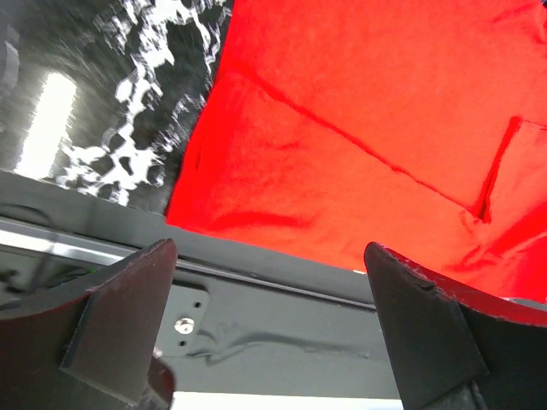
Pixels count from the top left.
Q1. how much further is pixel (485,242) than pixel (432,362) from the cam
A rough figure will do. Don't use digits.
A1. thirty-six centimetres

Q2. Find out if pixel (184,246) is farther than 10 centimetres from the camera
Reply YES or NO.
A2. YES

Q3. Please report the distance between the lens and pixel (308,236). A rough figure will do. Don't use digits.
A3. thirty-three centimetres

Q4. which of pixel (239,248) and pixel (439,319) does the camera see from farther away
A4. pixel (239,248)

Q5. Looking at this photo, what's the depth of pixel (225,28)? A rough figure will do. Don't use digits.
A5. twenty-six centimetres

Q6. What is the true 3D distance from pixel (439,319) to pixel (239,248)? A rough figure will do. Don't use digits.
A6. twenty-five centimetres

